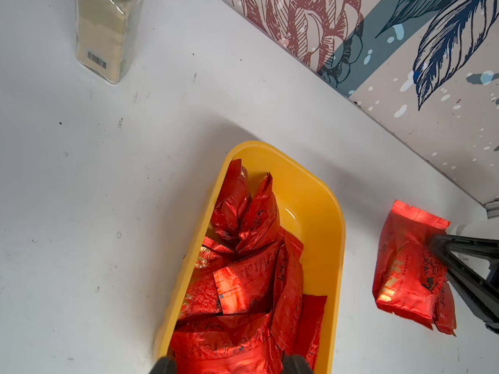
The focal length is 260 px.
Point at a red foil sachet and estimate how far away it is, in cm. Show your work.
Pixel: (409, 271)
Endpoints: (396, 314), (426, 211)
Size in pixels = √((426 − 396)² + (314 − 211)²) = 107 px
Real size ≈ 9.5 cm
Depth = focal length × real size ÷ size in pixels = 260 × 9.5 ÷ 107 = 23.1 cm
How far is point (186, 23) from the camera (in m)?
0.340
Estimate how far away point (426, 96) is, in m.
0.510
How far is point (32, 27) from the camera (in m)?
0.247
